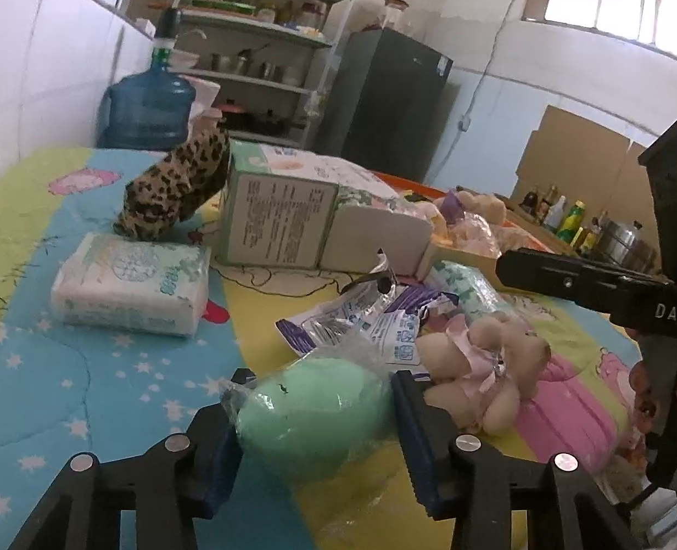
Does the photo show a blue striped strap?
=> No
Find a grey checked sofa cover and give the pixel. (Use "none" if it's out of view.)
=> none
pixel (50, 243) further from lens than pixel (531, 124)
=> No
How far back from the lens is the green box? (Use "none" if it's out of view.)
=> About 202 mm.
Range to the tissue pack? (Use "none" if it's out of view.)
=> The tissue pack sits about 132 mm away.
